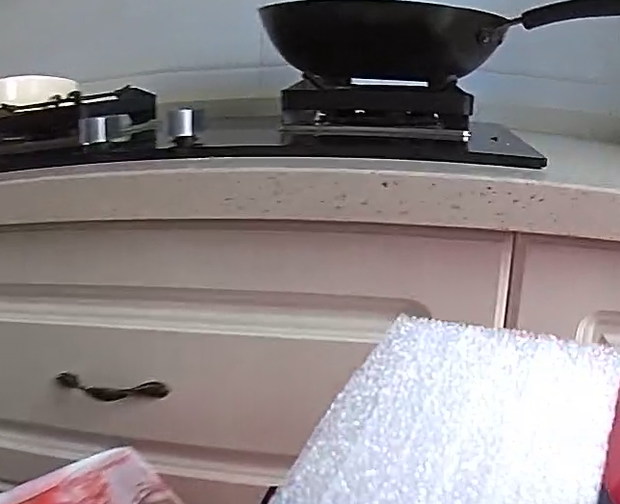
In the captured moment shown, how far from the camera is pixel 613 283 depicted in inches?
16.74

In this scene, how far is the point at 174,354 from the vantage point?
531mm

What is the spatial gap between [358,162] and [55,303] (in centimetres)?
32.3

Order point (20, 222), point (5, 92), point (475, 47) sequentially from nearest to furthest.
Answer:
point (20, 222) → point (475, 47) → point (5, 92)

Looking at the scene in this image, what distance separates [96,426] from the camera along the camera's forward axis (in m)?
0.581

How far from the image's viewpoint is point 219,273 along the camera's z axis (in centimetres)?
49.4

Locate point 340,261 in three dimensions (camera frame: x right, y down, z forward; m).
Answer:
(0.024, 0.008, 0.467)

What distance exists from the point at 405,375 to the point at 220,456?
1.587 ft

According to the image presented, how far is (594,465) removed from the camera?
0.295 feet

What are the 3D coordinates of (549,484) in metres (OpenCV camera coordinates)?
(0.040, 0.039, 0.089)

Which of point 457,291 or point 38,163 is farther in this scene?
point 38,163

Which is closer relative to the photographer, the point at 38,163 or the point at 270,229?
the point at 270,229

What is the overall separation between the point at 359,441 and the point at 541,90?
943mm

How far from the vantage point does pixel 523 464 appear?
0.094 metres

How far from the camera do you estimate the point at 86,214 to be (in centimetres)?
47.8

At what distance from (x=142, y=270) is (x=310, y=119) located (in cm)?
26.1

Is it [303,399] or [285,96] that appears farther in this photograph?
[285,96]

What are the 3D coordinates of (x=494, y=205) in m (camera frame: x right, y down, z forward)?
(0.128, -0.035, 0.405)

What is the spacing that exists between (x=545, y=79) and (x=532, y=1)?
0.138 m

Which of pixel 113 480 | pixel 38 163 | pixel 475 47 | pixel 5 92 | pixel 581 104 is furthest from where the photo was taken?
pixel 581 104

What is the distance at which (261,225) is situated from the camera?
46.9cm

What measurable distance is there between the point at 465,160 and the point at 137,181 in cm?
26.4

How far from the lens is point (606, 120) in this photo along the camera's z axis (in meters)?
0.902
